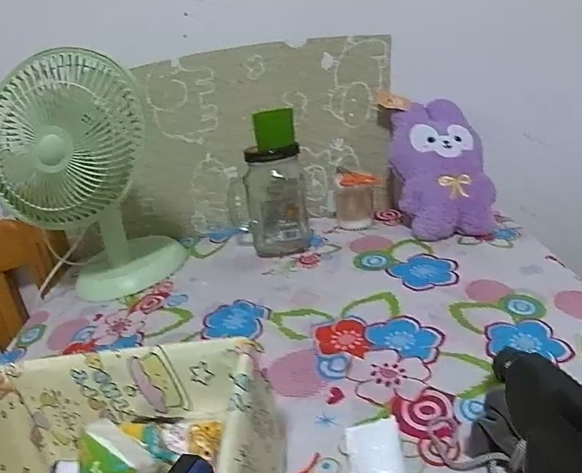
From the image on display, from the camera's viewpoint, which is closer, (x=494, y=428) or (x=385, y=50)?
(x=494, y=428)

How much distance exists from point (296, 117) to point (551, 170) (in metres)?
0.442

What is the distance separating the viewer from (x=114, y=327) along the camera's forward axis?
50.7 cm

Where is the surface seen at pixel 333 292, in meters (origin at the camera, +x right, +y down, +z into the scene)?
(0.046, 0.060, 0.498)

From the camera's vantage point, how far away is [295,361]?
0.392m

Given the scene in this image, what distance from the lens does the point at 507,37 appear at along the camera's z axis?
64.1cm

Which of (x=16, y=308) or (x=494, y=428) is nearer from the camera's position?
(x=494, y=428)

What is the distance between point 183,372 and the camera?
0.263 meters

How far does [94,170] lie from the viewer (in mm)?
491

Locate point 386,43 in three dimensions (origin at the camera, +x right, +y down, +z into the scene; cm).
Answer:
(12.8, -29.7, 65.4)

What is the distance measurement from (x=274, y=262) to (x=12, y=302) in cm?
52.8

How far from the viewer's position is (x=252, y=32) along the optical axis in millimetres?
649

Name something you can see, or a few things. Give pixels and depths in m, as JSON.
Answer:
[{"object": "yellow fabric box", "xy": [248, 467], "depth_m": 0.187}]

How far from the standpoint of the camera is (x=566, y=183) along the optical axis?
723 mm

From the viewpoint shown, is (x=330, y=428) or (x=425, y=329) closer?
(x=330, y=428)

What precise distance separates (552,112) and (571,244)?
262mm

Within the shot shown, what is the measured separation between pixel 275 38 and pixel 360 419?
0.553 m

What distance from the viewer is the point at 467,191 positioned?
585 millimetres
